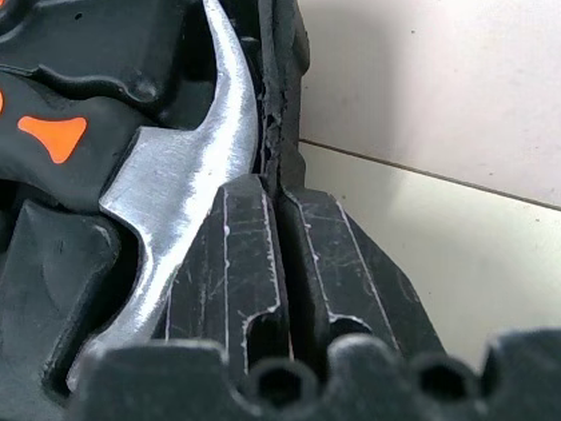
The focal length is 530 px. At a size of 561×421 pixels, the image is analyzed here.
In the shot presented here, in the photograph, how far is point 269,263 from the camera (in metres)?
0.07

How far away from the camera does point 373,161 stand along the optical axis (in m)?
0.14

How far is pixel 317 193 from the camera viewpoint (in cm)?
9.7

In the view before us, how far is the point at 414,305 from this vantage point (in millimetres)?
68

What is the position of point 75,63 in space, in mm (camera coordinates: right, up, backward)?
(-51, 36, -125)

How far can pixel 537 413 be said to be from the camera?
0.05 meters

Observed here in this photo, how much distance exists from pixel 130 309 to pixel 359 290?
0.172 ft

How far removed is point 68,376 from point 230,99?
0.214 ft

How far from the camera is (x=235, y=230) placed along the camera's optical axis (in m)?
0.08

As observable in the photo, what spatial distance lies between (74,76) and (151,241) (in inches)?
1.94

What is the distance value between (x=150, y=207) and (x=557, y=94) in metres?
0.10

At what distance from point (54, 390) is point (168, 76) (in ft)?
0.24

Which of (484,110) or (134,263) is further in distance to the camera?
(484,110)

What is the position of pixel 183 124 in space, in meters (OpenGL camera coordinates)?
(-0.023, 0.020, -0.124)

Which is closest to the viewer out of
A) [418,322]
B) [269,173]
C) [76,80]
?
[418,322]

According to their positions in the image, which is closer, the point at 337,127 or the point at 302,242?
the point at 302,242

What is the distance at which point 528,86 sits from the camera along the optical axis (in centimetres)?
13.3

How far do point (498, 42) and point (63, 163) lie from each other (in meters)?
0.11

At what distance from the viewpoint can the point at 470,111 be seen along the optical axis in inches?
5.28

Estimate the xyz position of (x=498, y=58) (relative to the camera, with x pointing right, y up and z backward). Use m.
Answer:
(0.056, 0.040, -0.139)

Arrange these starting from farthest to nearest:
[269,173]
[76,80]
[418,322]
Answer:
[76,80]
[269,173]
[418,322]

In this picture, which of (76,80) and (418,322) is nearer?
(418,322)

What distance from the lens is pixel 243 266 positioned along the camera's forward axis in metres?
0.07
